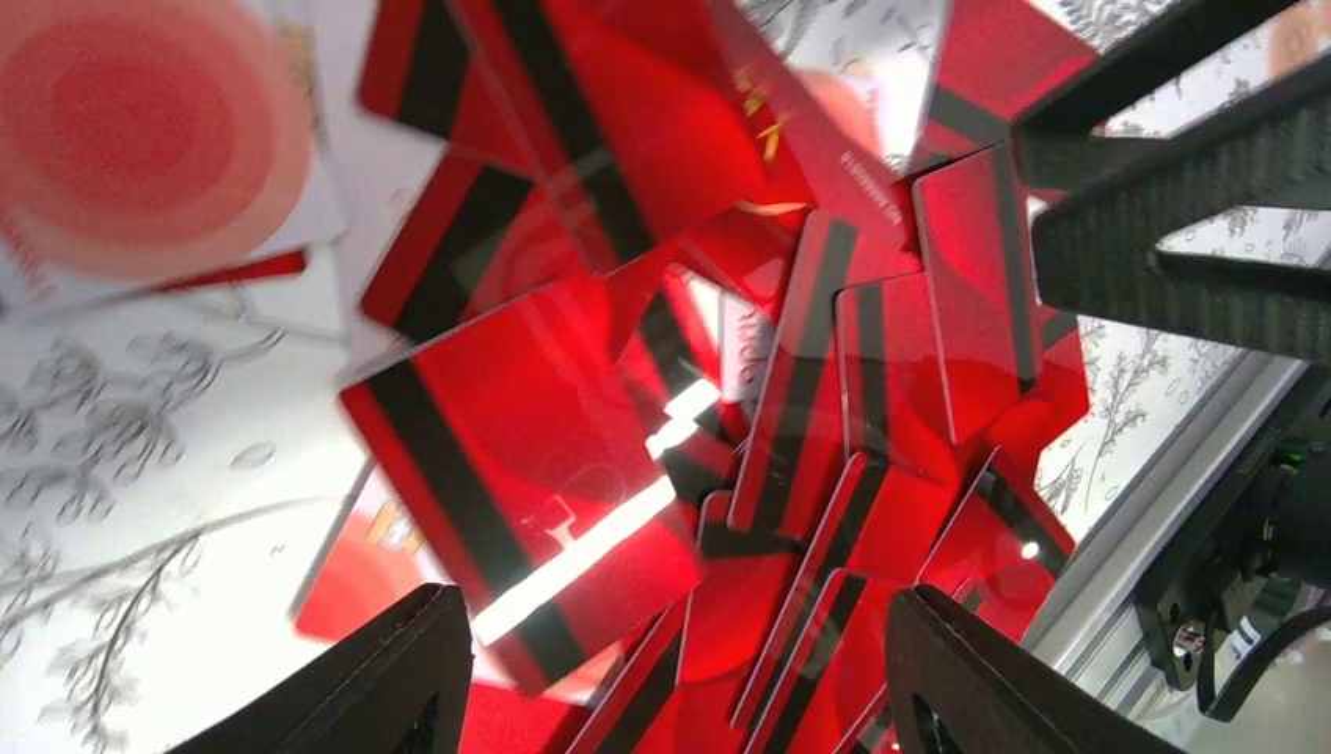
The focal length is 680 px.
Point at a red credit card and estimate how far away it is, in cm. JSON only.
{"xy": [551, 525], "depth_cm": 15.6}
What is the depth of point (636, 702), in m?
0.176
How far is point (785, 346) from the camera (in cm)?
18.0
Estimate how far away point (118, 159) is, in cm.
11.3
